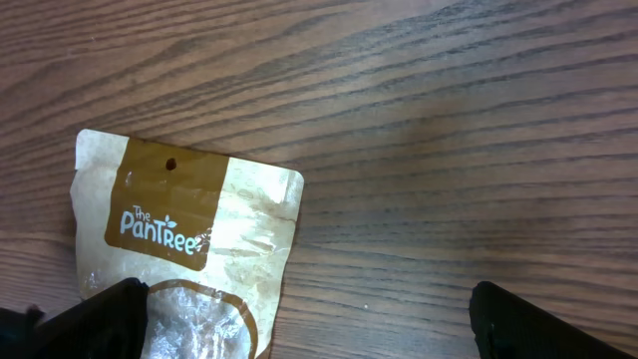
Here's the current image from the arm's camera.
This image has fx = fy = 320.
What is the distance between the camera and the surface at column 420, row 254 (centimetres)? Around 16.9 cm
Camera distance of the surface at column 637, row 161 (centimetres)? Around 13.4 cm
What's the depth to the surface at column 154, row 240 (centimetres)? Around 18.5 cm
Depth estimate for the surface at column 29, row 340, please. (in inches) Around 2.3 in
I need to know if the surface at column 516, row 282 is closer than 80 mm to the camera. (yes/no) No
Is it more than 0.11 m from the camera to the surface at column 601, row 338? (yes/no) Yes
